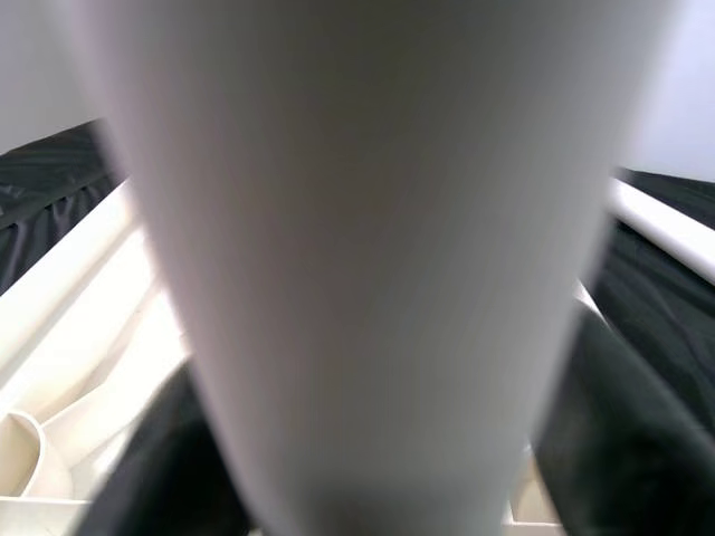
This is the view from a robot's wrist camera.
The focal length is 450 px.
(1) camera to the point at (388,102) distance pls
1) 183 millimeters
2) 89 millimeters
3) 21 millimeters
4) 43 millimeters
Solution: 4) 43 millimeters
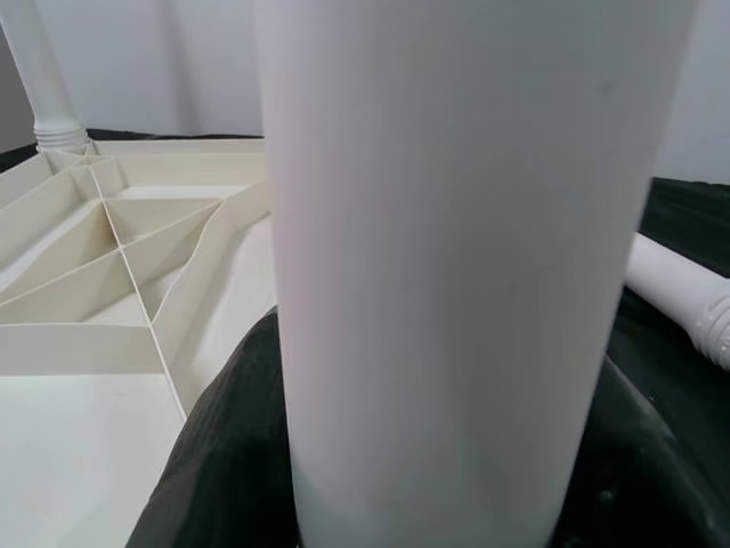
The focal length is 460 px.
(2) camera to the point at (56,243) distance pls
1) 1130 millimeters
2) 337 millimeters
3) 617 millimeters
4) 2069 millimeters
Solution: 2) 337 millimeters
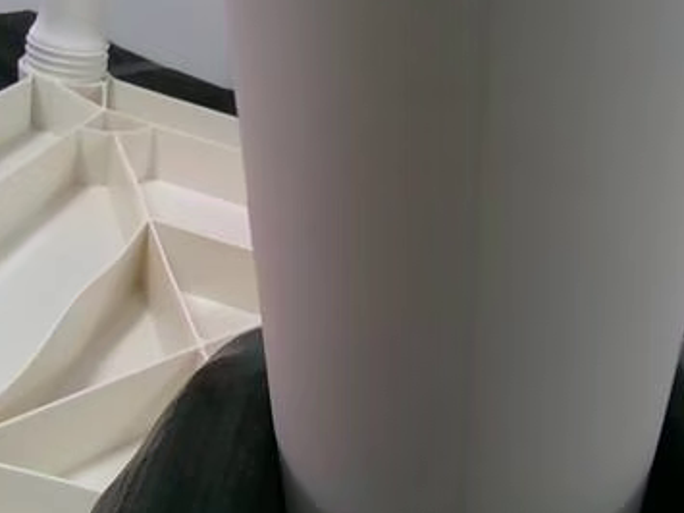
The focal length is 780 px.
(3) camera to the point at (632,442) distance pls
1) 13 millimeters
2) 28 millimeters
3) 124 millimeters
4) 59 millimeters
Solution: 4) 59 millimeters
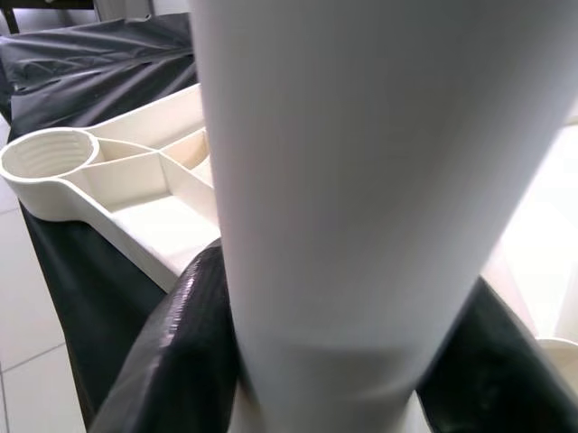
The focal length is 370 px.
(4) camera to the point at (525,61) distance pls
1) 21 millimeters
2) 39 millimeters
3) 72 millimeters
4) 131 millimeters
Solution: 2) 39 millimeters
